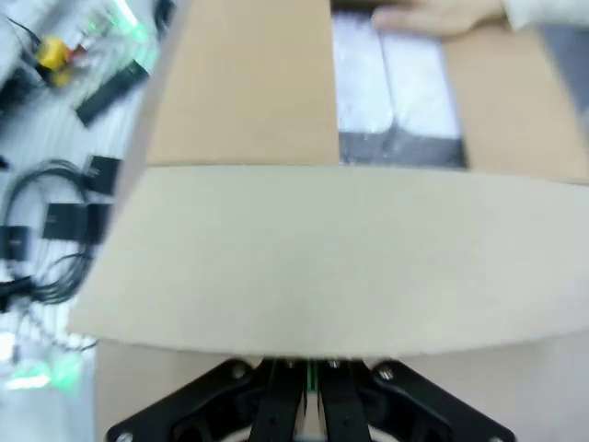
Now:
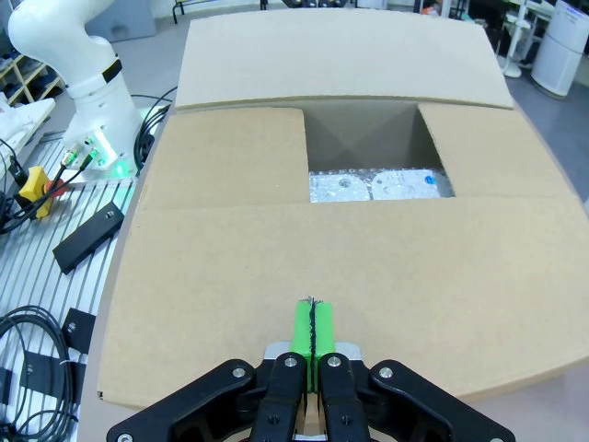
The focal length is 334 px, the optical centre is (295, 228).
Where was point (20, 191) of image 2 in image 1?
[41, 61]
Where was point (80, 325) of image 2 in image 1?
[104, 169]
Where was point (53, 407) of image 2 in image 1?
[75, 251]
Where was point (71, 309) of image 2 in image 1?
[94, 157]
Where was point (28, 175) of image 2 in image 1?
[48, 46]
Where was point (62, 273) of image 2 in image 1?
[84, 128]
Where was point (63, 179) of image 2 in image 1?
[84, 47]
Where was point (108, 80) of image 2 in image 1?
out of view
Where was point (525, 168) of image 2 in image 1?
[511, 39]
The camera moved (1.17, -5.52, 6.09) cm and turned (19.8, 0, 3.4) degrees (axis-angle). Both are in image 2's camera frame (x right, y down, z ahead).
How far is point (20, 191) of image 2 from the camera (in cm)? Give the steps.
Match in image 1: (41, 61)
Lens distortion: too large to triangulate
Estimated depth: about 48.5 cm
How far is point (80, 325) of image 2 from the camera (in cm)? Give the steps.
Match in image 1: (104, 169)
Lens distortion: too large to triangulate
Estimated depth: about 40.5 cm
